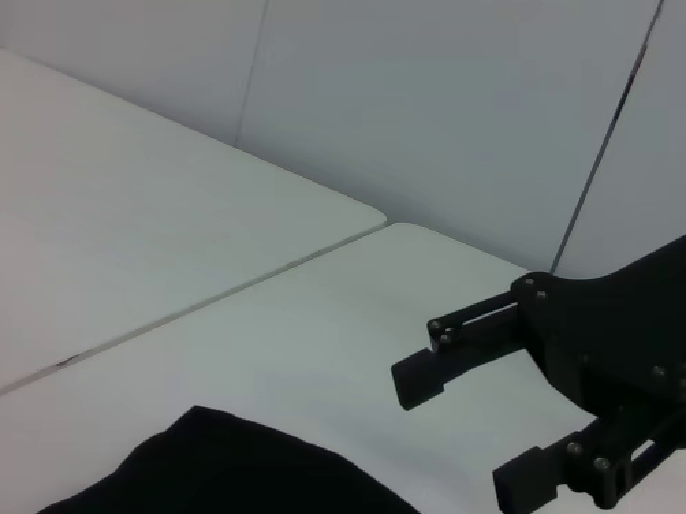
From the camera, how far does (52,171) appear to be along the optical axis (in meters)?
0.700

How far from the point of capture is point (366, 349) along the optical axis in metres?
0.559

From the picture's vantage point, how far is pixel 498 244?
822mm

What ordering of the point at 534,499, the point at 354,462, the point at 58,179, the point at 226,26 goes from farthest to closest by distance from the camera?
the point at 226,26, the point at 58,179, the point at 354,462, the point at 534,499

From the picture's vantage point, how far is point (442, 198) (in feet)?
2.741

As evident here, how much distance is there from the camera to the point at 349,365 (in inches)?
20.88

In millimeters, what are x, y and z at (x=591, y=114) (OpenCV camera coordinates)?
(220, -127, 758)

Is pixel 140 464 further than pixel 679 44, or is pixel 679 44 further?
pixel 679 44

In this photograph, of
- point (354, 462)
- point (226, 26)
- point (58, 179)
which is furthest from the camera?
point (226, 26)

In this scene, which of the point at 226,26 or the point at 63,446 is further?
the point at 226,26

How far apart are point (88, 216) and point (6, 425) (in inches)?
10.75

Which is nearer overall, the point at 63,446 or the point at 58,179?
the point at 63,446

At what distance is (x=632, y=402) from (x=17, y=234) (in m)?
0.429

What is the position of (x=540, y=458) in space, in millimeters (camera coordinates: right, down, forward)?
(70, 72, 301)

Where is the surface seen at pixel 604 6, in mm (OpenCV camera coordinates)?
(223, -215, 731)

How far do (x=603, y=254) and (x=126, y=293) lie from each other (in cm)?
45.4

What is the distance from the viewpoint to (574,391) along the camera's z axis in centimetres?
32.7

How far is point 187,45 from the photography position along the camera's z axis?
91.2 centimetres

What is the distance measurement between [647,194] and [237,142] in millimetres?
424

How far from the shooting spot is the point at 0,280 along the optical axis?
0.507 m

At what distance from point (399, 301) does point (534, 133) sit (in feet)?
0.792

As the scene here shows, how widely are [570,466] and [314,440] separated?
0.175 m

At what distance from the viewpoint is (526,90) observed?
0.775 m
